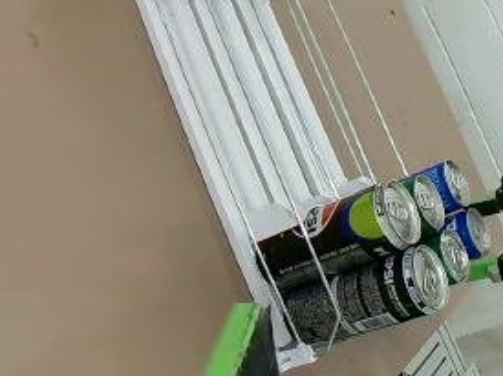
**What is the true length of the dark-labelled can near (372, 225), not its size in pixels? Reply in plain English.**
Judging from the image, the dark-labelled can near (372, 225) is about 13.5 cm long.

**teleop here, will the dark-labelled can near (372, 225) fit between the pads at 3 cm open? (yes/no)**
no

**Farther one, the rack or the dark-labelled can near (372, 225)? Reply in plain English.**
As for the rack and the dark-labelled can near (372, 225), the farther away is the rack.

